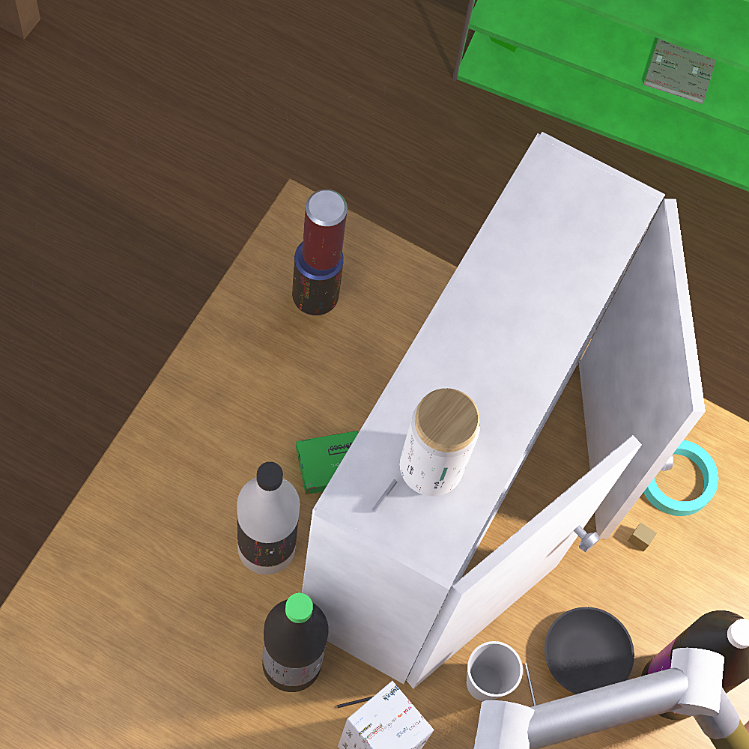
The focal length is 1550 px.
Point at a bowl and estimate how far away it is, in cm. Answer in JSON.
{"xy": [588, 649], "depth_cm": 202.3}
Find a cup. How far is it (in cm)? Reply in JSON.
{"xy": [493, 671], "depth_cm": 200.3}
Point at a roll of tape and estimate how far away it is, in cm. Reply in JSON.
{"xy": [708, 483], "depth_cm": 210.3}
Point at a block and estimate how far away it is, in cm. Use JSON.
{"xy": [642, 537], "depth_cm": 205.8}
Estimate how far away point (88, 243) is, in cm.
298.6
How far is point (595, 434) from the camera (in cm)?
208.2
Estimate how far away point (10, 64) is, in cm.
312.4
